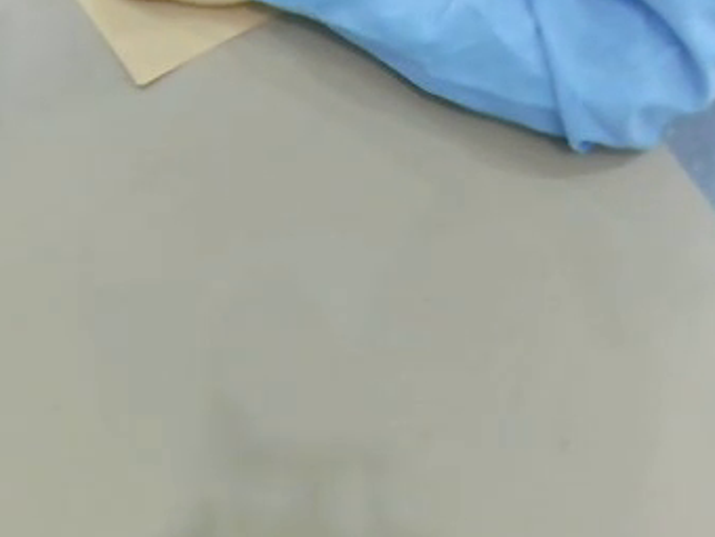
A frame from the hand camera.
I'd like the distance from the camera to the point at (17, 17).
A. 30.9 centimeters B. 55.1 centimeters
B. 55.1 centimeters
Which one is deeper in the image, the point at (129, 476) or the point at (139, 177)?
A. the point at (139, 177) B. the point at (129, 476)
A. the point at (139, 177)
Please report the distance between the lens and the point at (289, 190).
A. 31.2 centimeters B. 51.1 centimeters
B. 51.1 centimeters
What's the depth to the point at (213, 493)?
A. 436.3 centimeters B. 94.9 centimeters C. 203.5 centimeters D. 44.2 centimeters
D. 44.2 centimeters
